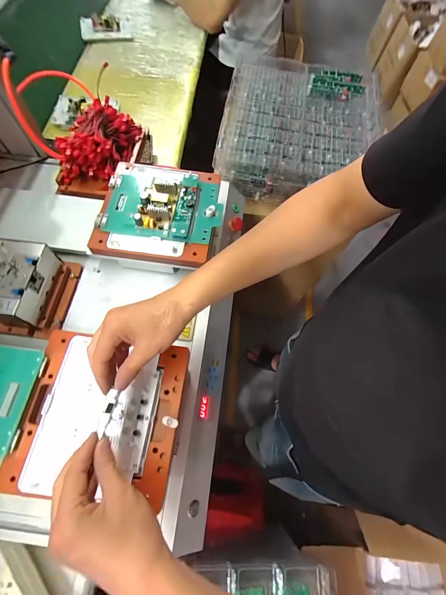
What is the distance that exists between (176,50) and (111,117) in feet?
2.374

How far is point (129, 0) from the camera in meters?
1.097

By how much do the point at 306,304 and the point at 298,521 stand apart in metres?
0.860

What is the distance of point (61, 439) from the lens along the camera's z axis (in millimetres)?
345

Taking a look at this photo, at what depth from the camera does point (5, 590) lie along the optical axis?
41.5 cm

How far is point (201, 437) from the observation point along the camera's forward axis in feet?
1.396

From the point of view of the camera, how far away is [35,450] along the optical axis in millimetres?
338

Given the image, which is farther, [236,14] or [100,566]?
[236,14]

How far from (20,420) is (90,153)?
18.42 inches

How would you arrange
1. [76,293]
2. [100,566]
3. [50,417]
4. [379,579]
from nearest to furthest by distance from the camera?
[100,566] → [50,417] → [76,293] → [379,579]

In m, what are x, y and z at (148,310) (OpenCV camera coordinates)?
(-0.086, 0.015, 0.321)

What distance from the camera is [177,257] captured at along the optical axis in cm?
46.4

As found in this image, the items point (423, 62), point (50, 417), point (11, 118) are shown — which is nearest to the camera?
point (50, 417)

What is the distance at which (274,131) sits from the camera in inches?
26.21

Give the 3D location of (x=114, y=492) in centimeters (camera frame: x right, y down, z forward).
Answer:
(-10.1, 18.3, 26.3)

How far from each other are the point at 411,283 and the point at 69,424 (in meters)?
0.412

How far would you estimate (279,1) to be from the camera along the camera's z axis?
121.0 cm

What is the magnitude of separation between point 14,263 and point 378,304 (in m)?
0.494

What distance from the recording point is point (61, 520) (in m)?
0.231

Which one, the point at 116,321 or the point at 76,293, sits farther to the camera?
the point at 76,293

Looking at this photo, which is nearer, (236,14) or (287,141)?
(287,141)

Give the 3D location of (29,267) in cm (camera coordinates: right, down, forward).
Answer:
(-29.0, -4.5, 42.1)

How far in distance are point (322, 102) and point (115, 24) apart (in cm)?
87.4
